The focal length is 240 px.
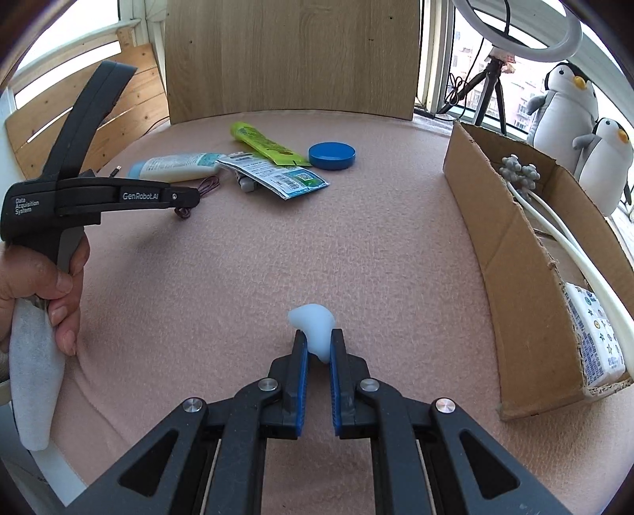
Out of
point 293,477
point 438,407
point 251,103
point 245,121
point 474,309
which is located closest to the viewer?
point 438,407

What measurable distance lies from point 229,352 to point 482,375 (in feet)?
0.470

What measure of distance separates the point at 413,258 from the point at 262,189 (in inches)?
5.67

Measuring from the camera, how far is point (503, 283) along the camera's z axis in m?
0.115

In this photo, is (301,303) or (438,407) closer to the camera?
(438,407)

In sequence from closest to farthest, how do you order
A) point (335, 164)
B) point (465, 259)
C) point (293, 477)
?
point (293, 477) → point (465, 259) → point (335, 164)

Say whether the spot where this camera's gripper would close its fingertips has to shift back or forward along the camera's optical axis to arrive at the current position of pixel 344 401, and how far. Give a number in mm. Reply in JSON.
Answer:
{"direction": "back", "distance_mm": 57}

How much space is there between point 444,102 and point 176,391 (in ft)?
2.042

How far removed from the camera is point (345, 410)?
7.0 centimetres

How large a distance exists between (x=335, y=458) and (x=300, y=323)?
69mm

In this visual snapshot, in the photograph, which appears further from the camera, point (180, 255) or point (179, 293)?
point (180, 255)

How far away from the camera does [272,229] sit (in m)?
0.179

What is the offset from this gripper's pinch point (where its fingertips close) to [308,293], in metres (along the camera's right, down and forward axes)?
(-0.007, -0.026, 0.016)

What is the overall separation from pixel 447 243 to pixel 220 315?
6.52 inches

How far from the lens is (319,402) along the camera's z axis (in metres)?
0.108

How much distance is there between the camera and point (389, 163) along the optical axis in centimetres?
23.9

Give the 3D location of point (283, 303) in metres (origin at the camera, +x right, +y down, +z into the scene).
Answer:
(-0.020, 0.017, 0.141)

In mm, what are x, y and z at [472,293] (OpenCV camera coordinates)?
(102, 12, 139)

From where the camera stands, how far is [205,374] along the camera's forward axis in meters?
0.115

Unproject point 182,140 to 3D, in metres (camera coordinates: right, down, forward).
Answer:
(-0.242, -0.241, 0.339)

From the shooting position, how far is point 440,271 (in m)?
0.151

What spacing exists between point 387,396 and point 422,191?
0.195 meters

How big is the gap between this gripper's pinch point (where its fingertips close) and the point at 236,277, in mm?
69

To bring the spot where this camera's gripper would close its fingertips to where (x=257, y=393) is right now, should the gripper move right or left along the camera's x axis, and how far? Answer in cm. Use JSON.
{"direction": "left", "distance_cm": 2.1}

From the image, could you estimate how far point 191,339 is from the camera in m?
0.127

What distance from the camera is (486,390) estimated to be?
10.2 centimetres
